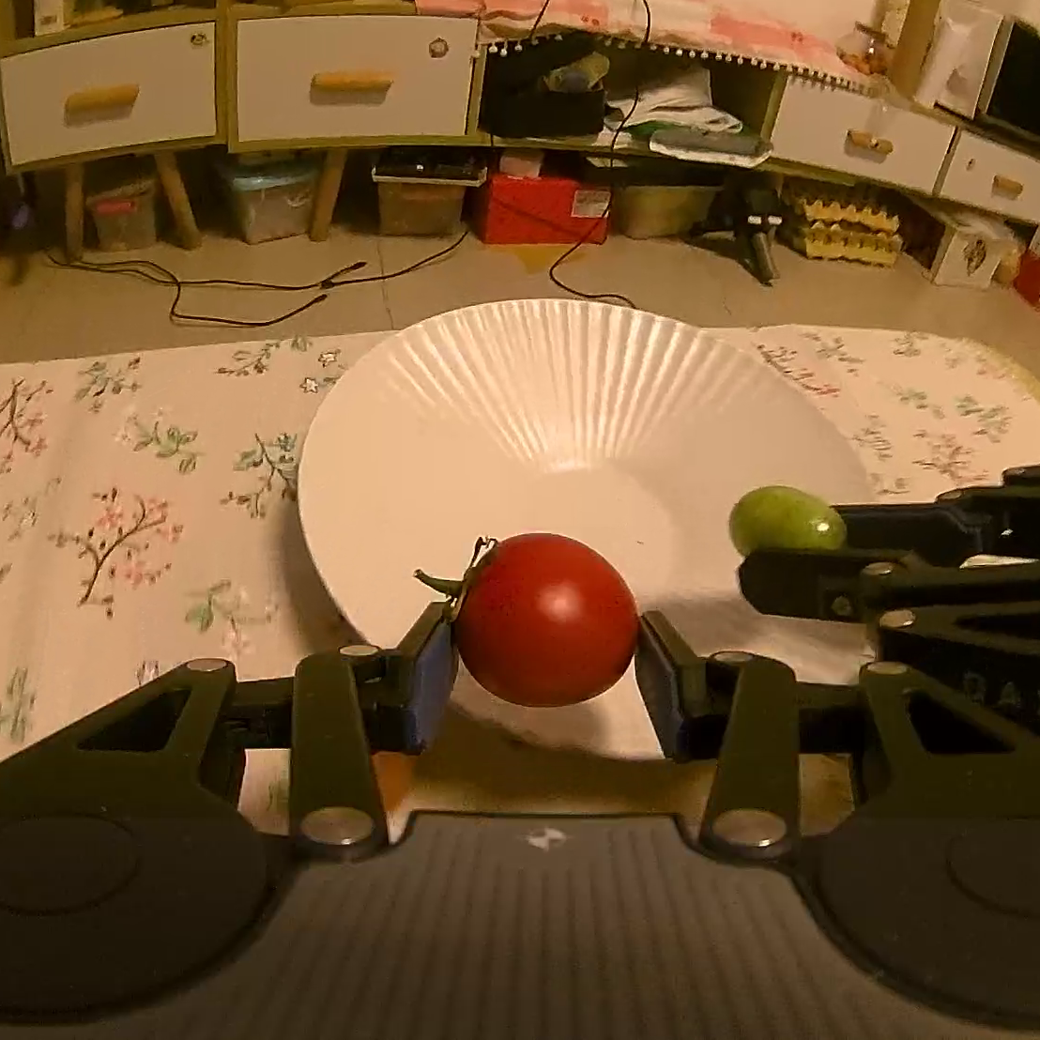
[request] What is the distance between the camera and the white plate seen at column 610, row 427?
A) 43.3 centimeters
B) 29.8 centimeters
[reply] B
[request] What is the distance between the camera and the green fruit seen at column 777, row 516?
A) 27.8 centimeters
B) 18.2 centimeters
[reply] B
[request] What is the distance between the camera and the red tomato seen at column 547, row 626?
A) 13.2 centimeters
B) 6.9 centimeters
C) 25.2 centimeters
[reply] A
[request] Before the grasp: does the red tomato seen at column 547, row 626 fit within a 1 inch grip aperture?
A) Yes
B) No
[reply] B
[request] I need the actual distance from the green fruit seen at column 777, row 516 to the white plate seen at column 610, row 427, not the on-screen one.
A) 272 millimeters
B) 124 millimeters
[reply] B
